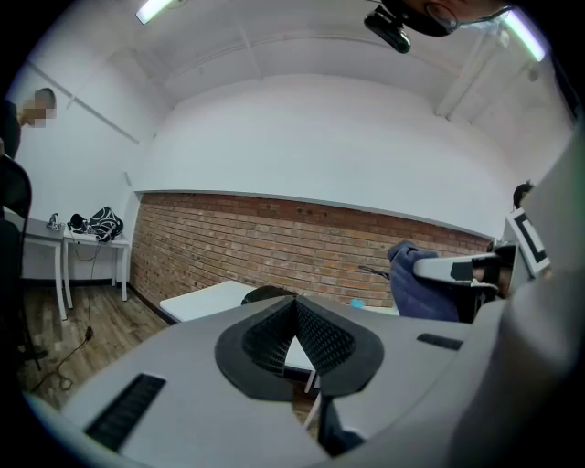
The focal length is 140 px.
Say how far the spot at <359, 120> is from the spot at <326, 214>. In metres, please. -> 0.873 metres
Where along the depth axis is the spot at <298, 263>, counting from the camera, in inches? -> 37.8 inches
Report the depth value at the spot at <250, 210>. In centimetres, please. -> 108.0 centimetres
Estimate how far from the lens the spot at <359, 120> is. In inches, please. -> 35.6 inches
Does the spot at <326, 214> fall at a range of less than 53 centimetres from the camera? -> Nope
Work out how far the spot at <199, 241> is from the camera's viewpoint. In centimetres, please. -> 111.0 centimetres
